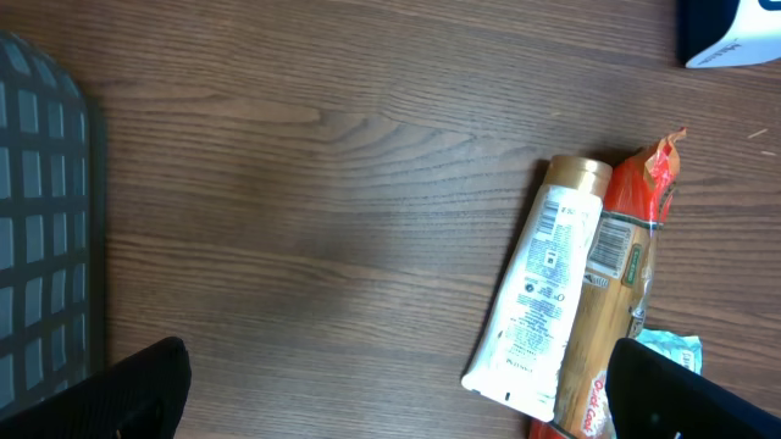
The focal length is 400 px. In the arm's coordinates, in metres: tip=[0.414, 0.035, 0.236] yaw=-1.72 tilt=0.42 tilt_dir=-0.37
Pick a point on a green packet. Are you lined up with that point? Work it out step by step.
Green packet: pixel (679, 348)
Going straight down, the gripper lands at: (363, 247)
Gap right in the image: about 0.289 m
Gap up in the image: about -0.093 m
Image right, in the arm's axes = (cos(yaw), sin(yaw)) = (cos(-1.72), sin(-1.72)) = (-0.149, -0.989)
Image up, in the arm's axes = (-sin(yaw), cos(yaw)) = (0.989, -0.149)
Move = gap right * image right + gap up * image up = 0.289 * (-0.149, -0.989) + (-0.093) * (0.989, -0.149) = (-0.135, -0.272) m
New position = tip + move = (0.414, 0.035) + (-0.135, -0.272) = (0.279, -0.237) m
Distance to move = sqrt((-0.135)^2 + (-0.272)^2) = 0.304 m
Lined up (within 0.02 m)? 0.304 >= 0.02, so no
